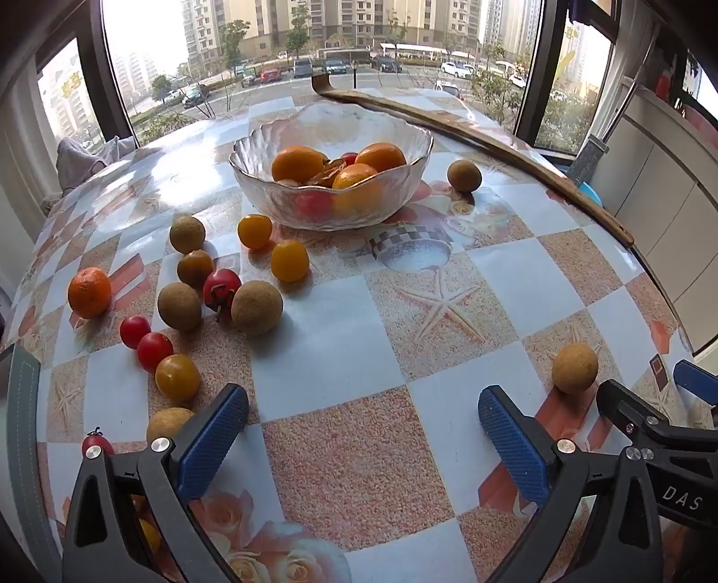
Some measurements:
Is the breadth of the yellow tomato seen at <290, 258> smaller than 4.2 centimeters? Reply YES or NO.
YES.
